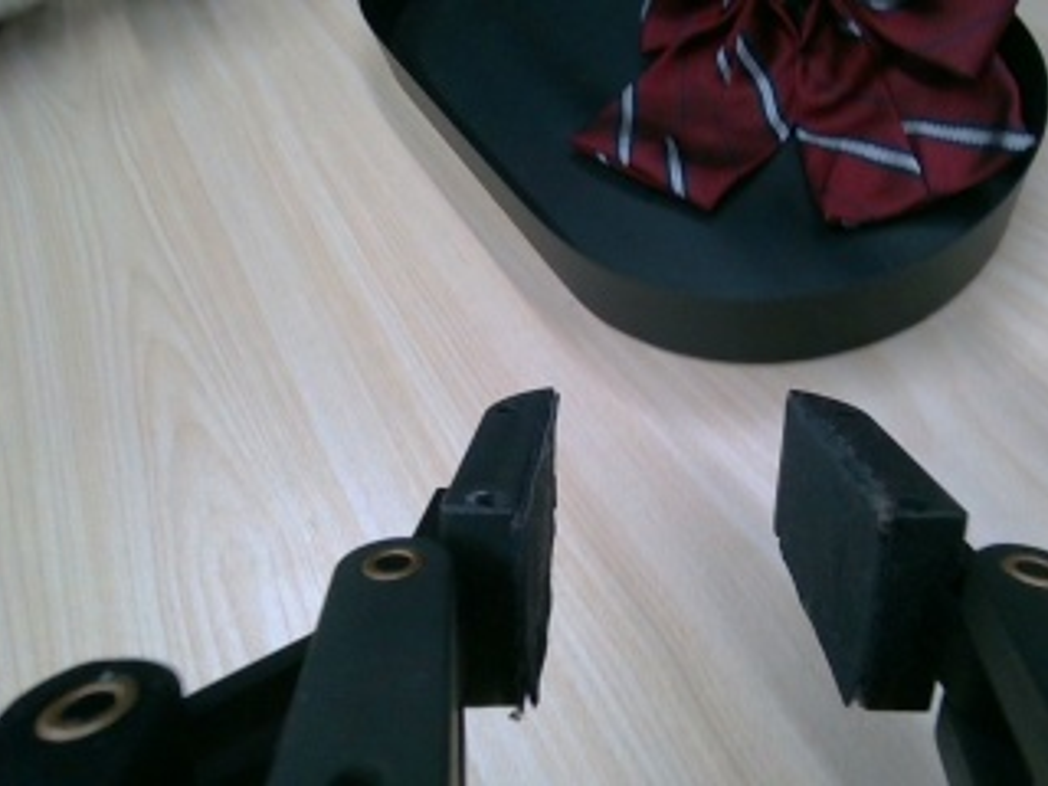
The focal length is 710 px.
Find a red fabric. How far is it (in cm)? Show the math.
Location: (882, 86)
Edges: (600, 111), (1016, 111)
Size in pixels = 1016 − 600 = 416 px
Real size ≈ 13.1 cm
Depth = focal length × real size ÷ size in pixels = 710 × 13.1 ÷ 416 = 22.4 cm
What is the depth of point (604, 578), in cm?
17.5
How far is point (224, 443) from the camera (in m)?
0.221
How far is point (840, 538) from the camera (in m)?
0.080
